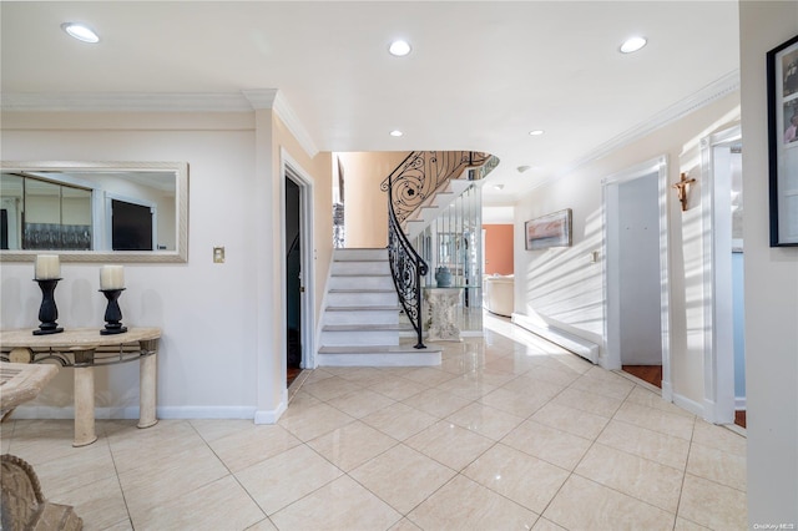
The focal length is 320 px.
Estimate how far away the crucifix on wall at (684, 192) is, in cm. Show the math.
Edges: (690, 176), (681, 210)
Physical span ≈ 29.7 cm
Span in the image = √((690 - 681)² + (210 - 176)²) = 35 px
Distance from the camera = focal length · physical span / span in the image = 320 · 29.7 / 35 = 271.5 cm
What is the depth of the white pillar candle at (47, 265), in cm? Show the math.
Edges: (34, 267), (60, 267)
Physical span ≈ 19.0 cm
Span in the image = 60 - 34 = 26 px
Distance from the camera = focal length · physical span / span in the image = 320 · 19.0 / 26 = 233.8 cm
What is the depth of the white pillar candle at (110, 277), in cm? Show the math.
Edges: (99, 278), (124, 278)
Physical span ≈ 18.7 cm
Span in the image = 124 - 99 = 25 px
Distance from the camera = focal length · physical span / span in the image = 320 · 18.7 / 25 = 239.4 cm
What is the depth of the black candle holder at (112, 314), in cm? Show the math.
Edges: (110, 289), (113, 334)
Physical span ≈ 34.1 cm
Span in the image = √((113 - 110)² + (334 - 289)²) = 45 px
Distance from the camera = focal length · physical span / span in the image = 320 · 34.1 / 45 = 242.5 cm
